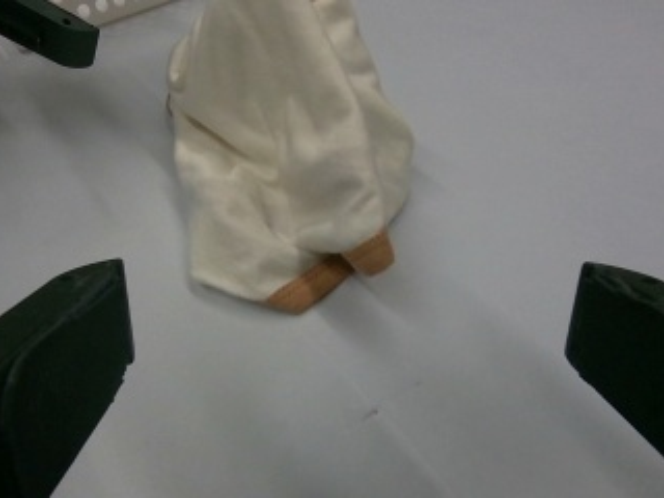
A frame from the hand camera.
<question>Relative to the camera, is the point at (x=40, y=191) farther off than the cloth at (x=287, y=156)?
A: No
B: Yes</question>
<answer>B</answer>
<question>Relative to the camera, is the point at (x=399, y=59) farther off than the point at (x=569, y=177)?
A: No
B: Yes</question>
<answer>B</answer>
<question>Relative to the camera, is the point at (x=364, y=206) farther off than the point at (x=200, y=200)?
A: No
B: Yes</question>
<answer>A</answer>
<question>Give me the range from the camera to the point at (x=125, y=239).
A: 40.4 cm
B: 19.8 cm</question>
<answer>B</answer>
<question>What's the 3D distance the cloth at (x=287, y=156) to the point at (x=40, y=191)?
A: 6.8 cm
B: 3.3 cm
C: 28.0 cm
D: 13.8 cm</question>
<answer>D</answer>
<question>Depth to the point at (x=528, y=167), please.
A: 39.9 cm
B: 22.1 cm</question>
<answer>B</answer>
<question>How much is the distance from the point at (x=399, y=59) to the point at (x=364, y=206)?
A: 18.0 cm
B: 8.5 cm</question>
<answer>A</answer>
